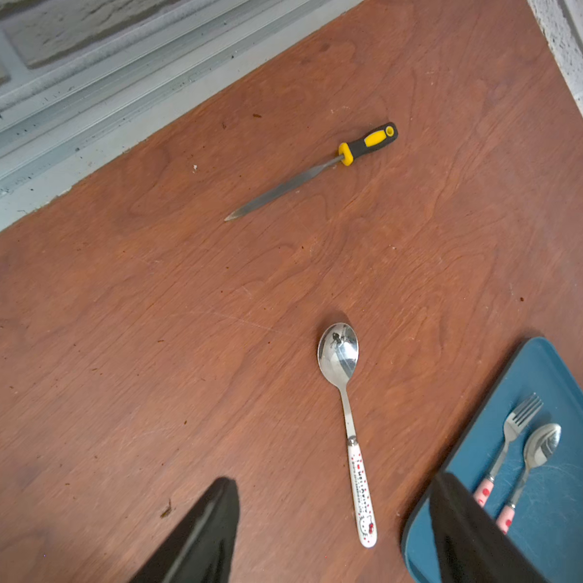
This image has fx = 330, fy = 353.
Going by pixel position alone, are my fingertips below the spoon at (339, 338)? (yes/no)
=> Yes.
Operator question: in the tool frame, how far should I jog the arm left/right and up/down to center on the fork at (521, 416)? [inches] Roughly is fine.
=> It's 8 in to the right and 7 in down in the gripper's frame.
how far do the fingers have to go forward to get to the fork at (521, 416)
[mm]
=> Around 204 mm forward.
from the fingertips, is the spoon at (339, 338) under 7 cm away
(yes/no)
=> no
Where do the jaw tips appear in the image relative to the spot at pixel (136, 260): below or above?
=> The jaw tips appear below the spot at pixel (136, 260) in the image.
